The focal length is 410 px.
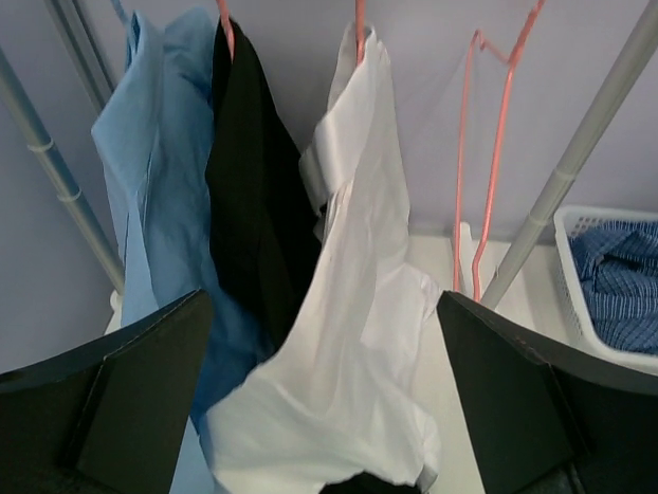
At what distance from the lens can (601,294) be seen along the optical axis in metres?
0.559

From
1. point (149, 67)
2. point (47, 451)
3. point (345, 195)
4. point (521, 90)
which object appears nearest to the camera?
point (47, 451)

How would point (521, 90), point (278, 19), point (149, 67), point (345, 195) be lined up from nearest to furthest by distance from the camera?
1. point (345, 195)
2. point (149, 67)
3. point (278, 19)
4. point (521, 90)

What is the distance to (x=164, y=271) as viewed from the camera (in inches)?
12.28

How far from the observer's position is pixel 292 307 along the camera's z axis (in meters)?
0.276

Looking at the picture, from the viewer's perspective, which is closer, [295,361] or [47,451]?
[47,451]

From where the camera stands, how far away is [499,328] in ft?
0.342

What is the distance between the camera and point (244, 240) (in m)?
0.274

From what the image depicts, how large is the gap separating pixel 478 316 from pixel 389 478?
29.8 centimetres

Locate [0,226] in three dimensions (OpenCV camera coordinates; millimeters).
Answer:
(-351, -21, 439)

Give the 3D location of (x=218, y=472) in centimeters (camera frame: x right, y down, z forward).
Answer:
(-9.4, 19.3, 34.8)

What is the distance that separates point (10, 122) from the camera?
43.7cm

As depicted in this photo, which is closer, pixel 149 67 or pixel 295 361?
pixel 295 361

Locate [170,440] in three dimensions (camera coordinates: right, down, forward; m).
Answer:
(-0.043, 0.053, 0.112)

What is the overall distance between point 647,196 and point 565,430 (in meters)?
0.766

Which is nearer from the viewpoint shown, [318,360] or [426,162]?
[318,360]

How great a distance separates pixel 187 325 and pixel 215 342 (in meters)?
0.255

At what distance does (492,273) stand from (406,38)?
40.9 centimetres

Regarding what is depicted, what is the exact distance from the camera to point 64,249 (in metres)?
0.539

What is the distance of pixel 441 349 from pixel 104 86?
1.984 ft

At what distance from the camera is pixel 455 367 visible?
0.434 feet

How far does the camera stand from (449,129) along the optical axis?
0.597m

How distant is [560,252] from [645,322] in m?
0.138
